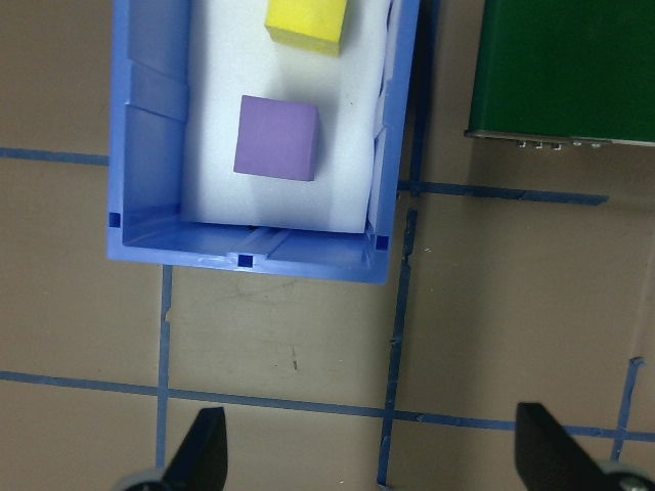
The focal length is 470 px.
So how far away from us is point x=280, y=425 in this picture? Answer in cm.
50.2 centimetres

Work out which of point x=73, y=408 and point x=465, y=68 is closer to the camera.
point x=465, y=68

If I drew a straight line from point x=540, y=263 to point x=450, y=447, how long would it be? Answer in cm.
21.2 centimetres

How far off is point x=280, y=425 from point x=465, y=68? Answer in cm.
40.1 centimetres

